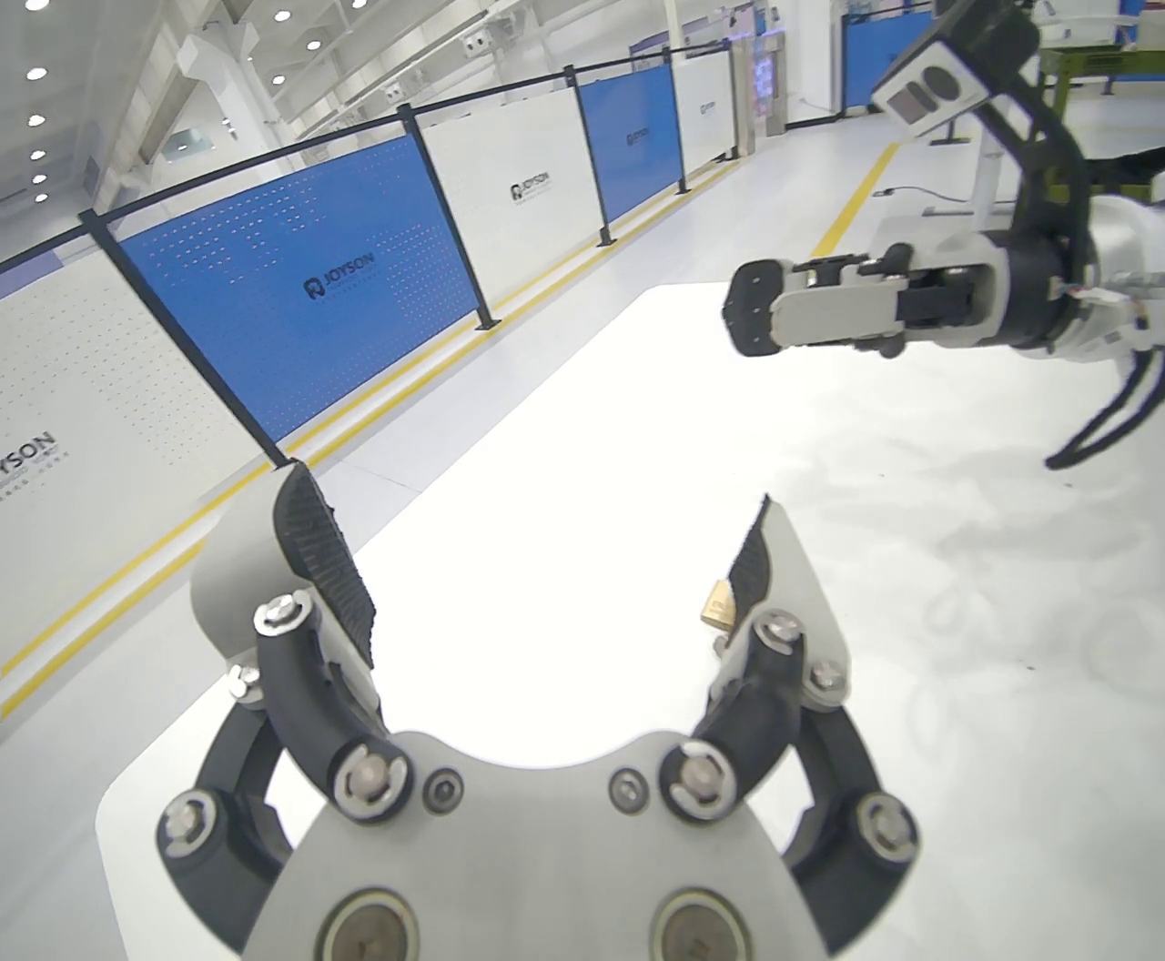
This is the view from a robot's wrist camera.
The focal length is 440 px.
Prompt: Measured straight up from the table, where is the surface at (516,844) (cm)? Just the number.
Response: 22

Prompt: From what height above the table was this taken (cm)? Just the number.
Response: 29

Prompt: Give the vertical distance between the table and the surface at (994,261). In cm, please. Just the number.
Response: 20

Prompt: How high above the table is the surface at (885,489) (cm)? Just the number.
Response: 0

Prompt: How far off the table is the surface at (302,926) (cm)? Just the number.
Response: 23

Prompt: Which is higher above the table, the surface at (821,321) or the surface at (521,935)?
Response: surface at (521,935)

